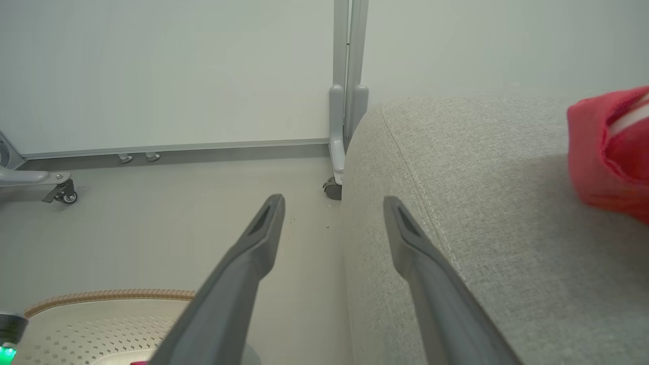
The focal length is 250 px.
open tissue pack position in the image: Open tissue pack not visible
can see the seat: True
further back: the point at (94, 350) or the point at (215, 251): The point at (215, 251)
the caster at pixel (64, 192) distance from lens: 62.0 centimetres
